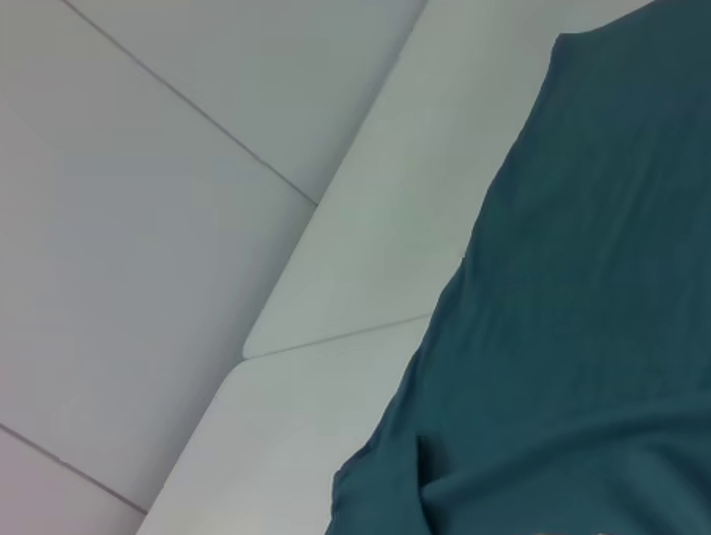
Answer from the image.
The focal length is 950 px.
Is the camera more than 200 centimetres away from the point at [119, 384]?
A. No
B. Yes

A

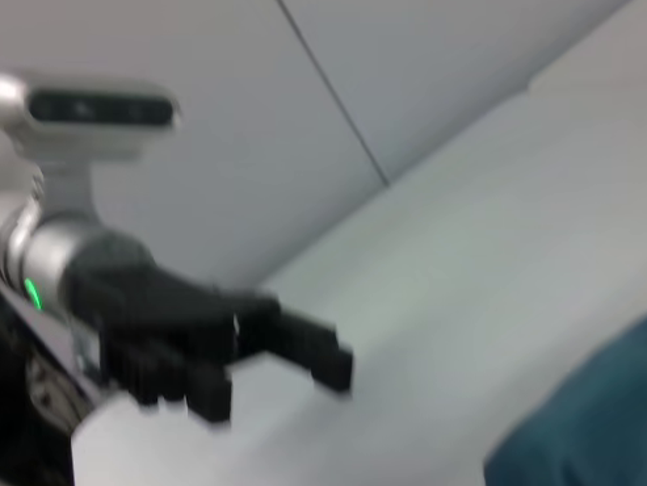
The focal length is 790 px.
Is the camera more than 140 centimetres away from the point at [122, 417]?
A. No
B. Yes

A

